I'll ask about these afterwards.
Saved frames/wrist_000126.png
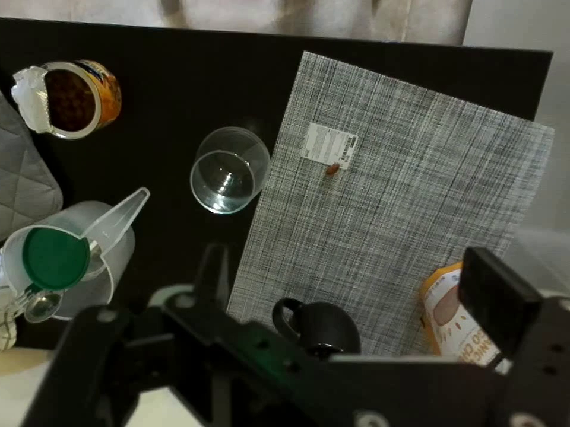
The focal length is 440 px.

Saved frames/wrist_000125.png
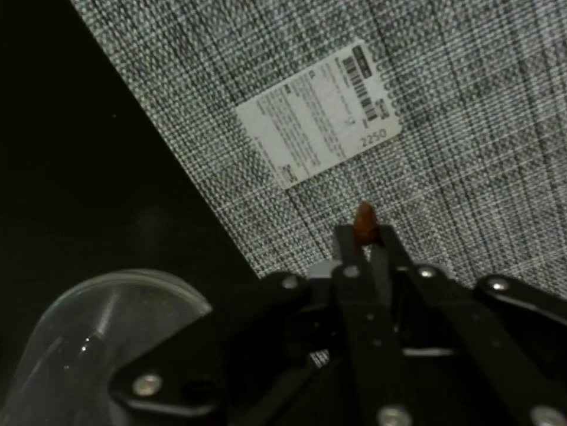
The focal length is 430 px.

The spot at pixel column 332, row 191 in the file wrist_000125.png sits 8.3 in from the camera.
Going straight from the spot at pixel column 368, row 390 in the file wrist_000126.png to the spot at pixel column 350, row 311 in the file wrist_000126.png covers 22.7 in.
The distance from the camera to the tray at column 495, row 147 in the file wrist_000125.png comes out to 8.0 in.
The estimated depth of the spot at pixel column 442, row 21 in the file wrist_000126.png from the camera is 41.1 in.
